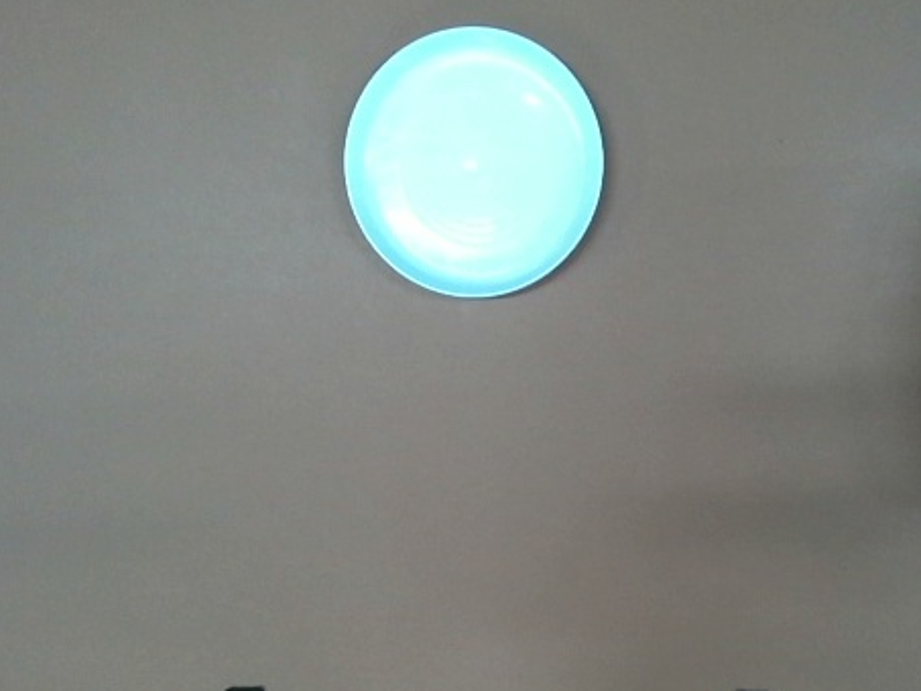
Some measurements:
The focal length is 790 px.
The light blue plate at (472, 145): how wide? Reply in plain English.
The physical width of the light blue plate at (472, 145) comes out to 18.4 centimetres.
